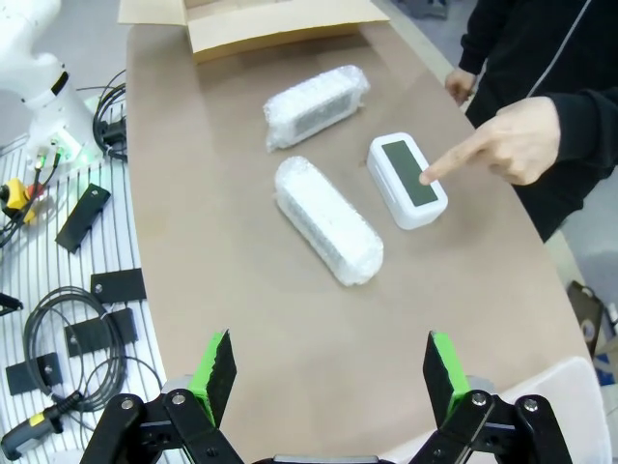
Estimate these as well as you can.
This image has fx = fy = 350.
The point at 272,221 is how far from the camera?
(A) 24.6 cm (B) 48.6 cm
=> B
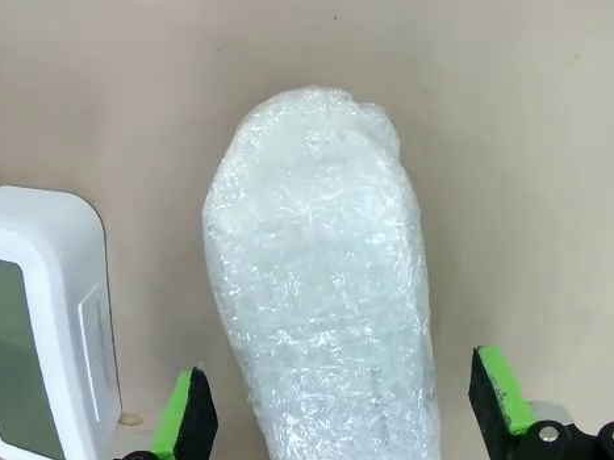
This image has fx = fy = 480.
The point at 559,67 is how far from the camera?
(A) 2.3 cm (B) 8.6 cm (C) 4.5 cm (D) 16.5 cm
=> D
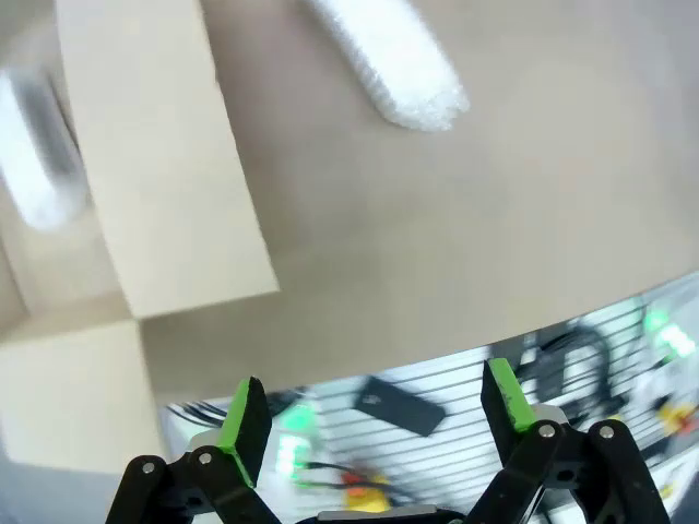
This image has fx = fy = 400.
The point at 330,328 is how far from the camera?
(A) 38.9 cm (B) 60.6 cm
=> A
